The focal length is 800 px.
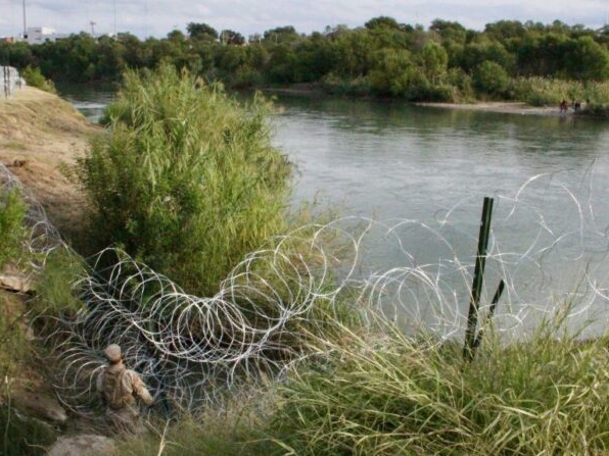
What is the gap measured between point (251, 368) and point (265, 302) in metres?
0.99

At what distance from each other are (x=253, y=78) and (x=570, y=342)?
193ft

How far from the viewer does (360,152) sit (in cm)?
2219

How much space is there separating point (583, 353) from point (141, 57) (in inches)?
2464

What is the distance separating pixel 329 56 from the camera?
61.2 m

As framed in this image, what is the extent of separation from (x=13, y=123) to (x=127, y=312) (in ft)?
33.3

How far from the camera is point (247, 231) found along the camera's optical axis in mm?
8828

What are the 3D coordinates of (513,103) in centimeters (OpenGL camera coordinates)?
(1256, 749, -4779)

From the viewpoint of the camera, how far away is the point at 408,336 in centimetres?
397

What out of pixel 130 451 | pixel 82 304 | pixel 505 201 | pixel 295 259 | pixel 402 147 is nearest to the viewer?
pixel 130 451

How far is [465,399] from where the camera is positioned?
123 inches

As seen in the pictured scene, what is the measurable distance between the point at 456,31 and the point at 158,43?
25815 mm

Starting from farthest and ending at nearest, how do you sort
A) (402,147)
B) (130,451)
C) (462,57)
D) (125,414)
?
(462,57)
(402,147)
(125,414)
(130,451)

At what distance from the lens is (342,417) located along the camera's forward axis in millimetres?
2943

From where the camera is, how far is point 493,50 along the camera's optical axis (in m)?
55.2

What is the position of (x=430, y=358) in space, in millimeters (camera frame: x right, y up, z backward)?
(535, -555, -3371)

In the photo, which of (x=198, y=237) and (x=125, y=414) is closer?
(x=125, y=414)

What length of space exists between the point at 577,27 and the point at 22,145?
62478 mm

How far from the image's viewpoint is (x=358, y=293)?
7.54 m

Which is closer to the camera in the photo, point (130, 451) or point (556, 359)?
point (556, 359)

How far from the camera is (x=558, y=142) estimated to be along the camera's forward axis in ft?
89.7

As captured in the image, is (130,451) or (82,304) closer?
(130,451)

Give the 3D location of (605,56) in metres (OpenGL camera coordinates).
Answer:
(19.61, 11.19, -51.83)
